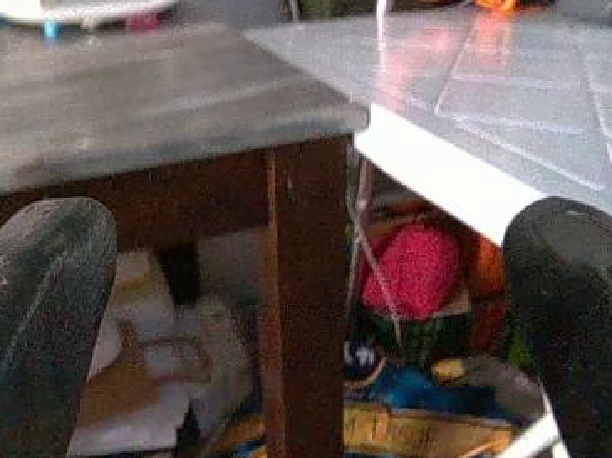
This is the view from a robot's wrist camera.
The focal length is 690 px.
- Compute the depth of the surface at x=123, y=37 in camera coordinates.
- Around 0.704 m
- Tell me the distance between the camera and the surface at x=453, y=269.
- Around 1.056 m
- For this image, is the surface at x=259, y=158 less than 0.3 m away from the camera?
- No
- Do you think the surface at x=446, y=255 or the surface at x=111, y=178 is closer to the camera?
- The surface at x=111, y=178
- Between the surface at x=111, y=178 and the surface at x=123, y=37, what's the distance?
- Around 0.330 m
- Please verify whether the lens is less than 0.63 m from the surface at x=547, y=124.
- Yes
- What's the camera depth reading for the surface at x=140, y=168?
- Around 0.434 m
